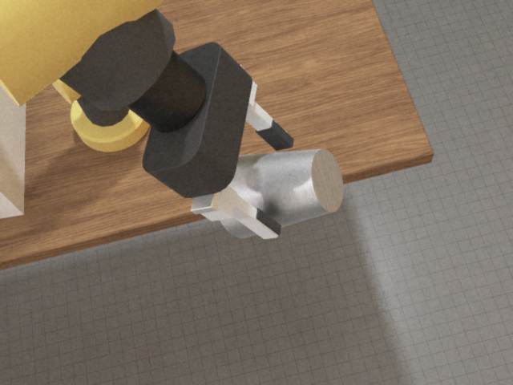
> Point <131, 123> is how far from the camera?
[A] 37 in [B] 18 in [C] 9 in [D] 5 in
A
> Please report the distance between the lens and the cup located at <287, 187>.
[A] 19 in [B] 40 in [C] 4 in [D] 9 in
A
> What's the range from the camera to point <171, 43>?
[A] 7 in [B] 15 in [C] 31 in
B
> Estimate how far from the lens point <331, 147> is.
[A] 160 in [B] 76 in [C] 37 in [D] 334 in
C
